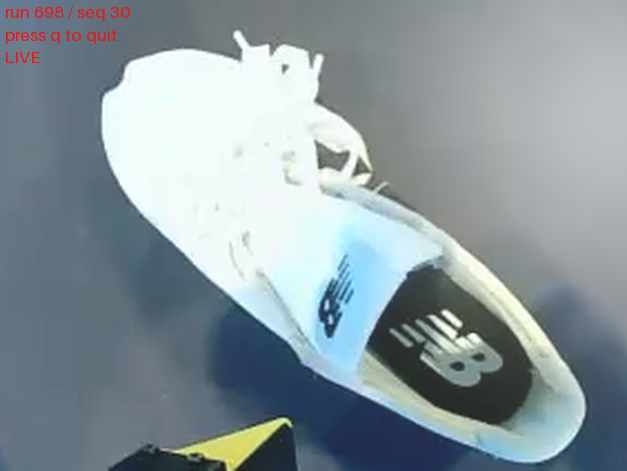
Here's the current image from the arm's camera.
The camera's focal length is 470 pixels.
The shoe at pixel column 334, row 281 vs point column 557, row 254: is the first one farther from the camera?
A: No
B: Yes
A
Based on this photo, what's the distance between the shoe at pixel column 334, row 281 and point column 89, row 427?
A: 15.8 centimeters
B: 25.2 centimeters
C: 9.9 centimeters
B
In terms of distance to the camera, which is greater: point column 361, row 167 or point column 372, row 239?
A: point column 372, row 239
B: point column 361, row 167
B
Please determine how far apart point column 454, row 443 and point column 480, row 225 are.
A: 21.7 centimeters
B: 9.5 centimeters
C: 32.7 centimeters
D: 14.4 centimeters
D
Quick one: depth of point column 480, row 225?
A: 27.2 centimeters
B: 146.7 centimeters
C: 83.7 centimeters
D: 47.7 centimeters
A
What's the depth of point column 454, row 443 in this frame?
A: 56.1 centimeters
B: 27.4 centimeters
B
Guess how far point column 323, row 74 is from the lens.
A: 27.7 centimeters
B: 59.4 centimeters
A
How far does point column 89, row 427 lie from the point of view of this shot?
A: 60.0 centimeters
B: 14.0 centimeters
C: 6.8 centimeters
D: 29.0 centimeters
D
